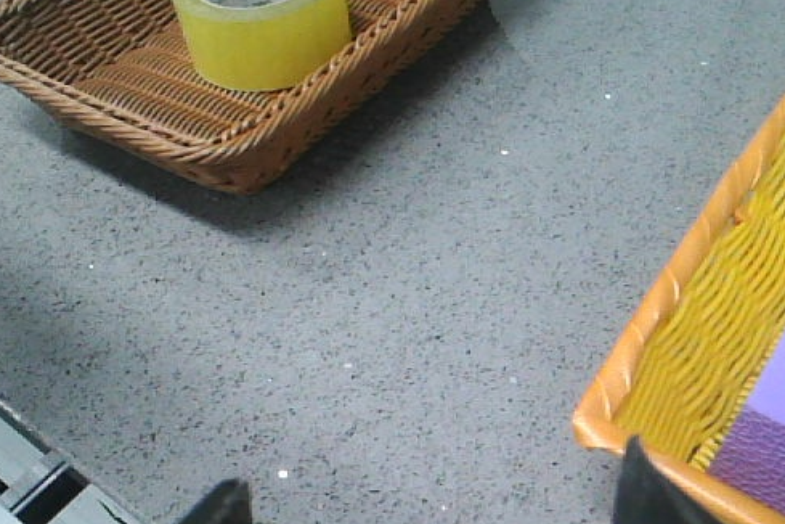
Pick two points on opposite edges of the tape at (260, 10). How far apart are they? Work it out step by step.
Real size ≈ 10.5 cm
Opposite edges: (178, 18), (347, 18)
Size in pixels = 347 - 178 = 169 px
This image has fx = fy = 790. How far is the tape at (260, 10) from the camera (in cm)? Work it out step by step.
Depth = focal length · real size / size in pixels = 790 · 10.5 / 169 = 49.1 cm
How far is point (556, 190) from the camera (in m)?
0.457
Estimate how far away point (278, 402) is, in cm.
37.4
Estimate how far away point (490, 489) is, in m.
0.336
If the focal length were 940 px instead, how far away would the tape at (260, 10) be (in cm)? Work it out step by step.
Depth = focal length · real size / size in pixels = 940 · 10.5 / 169 = 58.4 cm
